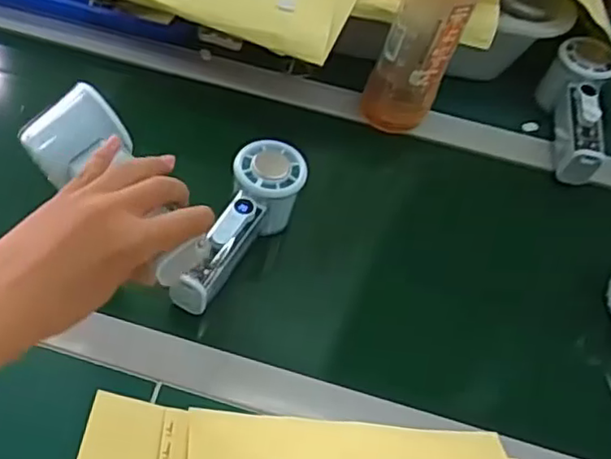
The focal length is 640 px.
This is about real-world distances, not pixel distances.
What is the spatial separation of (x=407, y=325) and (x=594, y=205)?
27.1cm

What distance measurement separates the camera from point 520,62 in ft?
2.447

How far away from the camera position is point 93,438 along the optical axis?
39.3 centimetres

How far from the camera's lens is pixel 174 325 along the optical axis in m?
0.494

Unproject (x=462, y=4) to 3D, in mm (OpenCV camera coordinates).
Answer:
(118, -176, 583)

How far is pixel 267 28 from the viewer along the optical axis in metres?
0.588

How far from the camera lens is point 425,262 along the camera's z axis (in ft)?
2.987

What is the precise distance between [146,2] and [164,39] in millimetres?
96

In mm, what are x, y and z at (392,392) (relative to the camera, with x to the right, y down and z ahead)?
(112, 226, 887)

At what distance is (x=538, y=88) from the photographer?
73.7 centimetres

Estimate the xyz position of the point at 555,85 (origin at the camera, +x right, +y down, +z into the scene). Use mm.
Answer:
(237, -135, 725)

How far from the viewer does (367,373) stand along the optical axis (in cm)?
92.3

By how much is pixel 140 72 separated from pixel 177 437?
0.501 metres

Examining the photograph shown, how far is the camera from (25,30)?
2.366 ft

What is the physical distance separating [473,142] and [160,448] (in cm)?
43.6

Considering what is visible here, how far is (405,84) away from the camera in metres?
0.632
